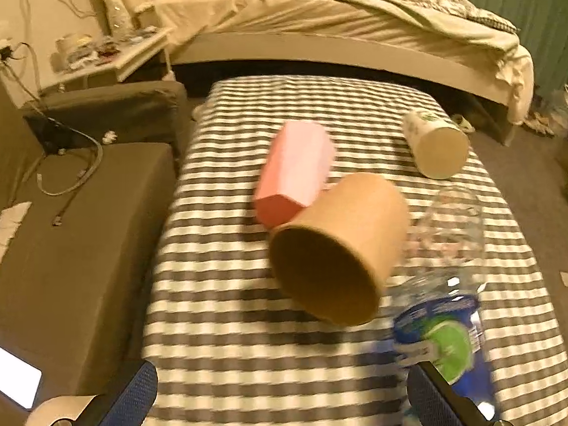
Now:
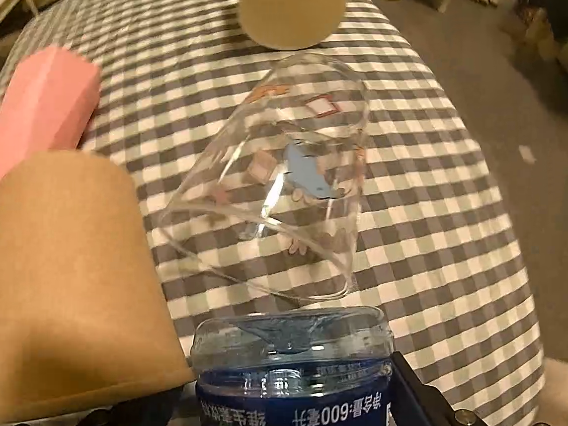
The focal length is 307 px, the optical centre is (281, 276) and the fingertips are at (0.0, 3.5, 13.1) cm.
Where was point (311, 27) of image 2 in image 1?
[449, 167]
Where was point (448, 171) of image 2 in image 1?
[522, 285]
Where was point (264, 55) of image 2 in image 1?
[421, 178]
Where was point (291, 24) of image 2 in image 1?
[440, 164]
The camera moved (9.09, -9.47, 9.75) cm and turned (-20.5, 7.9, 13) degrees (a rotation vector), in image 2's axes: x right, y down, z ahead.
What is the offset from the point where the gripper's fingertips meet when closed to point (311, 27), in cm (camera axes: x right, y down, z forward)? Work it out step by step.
Match in image 1: (449, 167)
Lens distortion: too large to triangulate
Depth by eye ≈ 15.4 cm
Right of the camera ≈ 2.0 cm
Down from the camera ≈ -16.6 cm
From the fingertips = (right, down, depth) − fingertips = (2.0, -16.6, 15.4) − (0.0, 3.5, 13.1) = (2.0, -20.1, 2.3) cm
If I closed now, would that point be between the fingertips? no
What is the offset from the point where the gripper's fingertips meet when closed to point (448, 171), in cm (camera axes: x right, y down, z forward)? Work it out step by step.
Match in image 1: (522, 285)
Lens distortion: too large to triangulate
Depth by eye ≈ 16.0 cm
Right of the camera ≈ 10.3 cm
Down from the camera ≈ -6.4 cm
From the fingertips = (right, down, depth) − fingertips = (10.3, -6.4, 16.0) − (0.0, 3.5, 13.1) = (10.3, -9.9, 2.9) cm
If I closed now, would that point be between the fingertips? no
